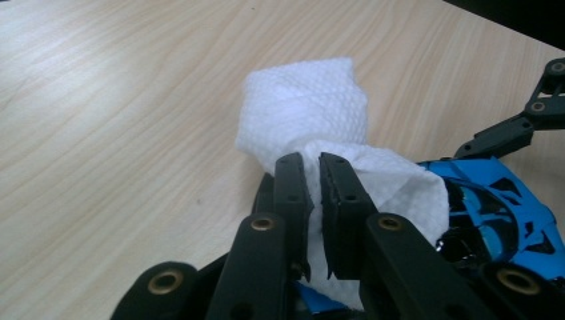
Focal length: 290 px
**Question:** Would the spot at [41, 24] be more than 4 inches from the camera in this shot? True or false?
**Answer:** true

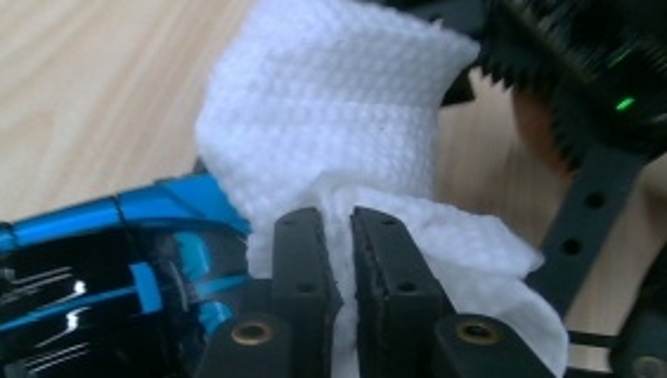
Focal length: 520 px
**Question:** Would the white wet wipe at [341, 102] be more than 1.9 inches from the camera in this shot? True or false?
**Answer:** true

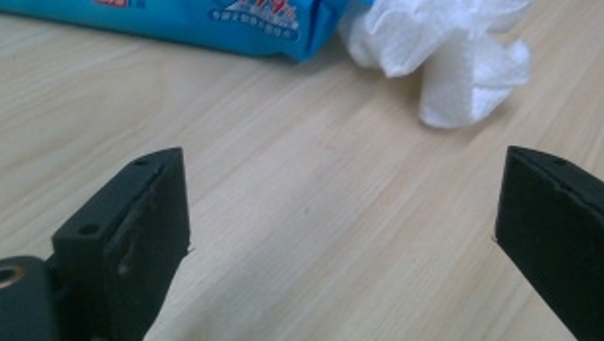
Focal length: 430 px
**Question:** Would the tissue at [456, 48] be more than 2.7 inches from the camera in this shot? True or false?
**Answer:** true

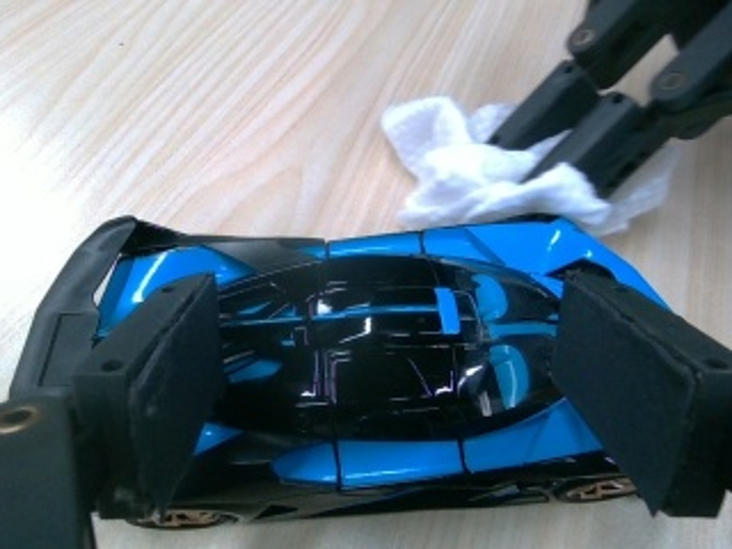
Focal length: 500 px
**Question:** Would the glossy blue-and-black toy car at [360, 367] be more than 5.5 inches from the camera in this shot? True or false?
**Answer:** false

